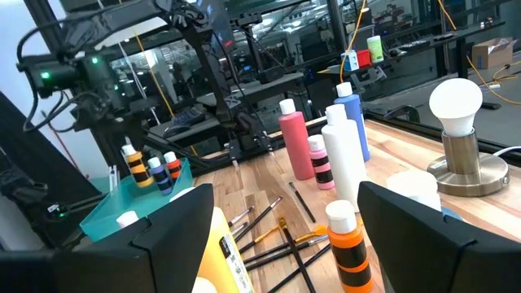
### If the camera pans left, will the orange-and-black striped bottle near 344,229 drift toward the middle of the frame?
no

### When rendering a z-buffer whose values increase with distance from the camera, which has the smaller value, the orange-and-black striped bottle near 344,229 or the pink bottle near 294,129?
the orange-and-black striped bottle

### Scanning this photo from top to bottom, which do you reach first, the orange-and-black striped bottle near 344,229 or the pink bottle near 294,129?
the pink bottle

